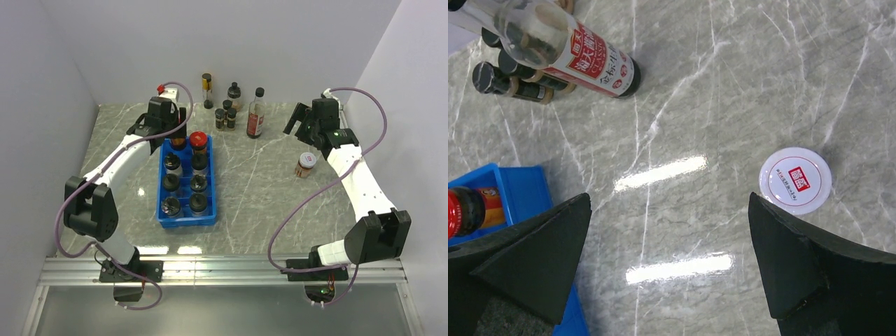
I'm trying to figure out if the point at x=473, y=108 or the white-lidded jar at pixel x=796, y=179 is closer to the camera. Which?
white-lidded jar at pixel x=796, y=179
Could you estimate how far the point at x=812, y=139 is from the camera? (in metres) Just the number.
0.33
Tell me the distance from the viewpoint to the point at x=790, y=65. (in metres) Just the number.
0.33
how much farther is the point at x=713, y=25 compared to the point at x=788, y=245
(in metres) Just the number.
0.27
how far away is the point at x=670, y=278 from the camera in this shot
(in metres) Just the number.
0.39
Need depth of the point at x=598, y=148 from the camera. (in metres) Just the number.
0.42
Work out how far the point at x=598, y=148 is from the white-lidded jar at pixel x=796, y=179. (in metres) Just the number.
0.29
